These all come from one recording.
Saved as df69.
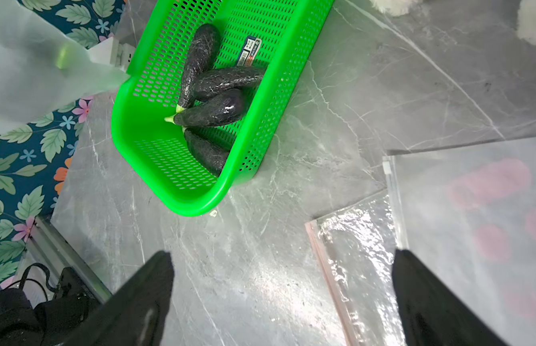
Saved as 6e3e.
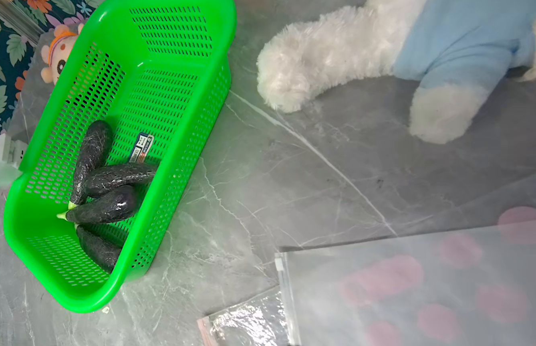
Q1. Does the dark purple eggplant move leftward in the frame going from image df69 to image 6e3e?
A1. yes

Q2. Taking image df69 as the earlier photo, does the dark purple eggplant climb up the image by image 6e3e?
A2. no

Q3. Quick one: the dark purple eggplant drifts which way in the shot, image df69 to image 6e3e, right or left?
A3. left

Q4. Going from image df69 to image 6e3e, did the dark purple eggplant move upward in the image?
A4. no

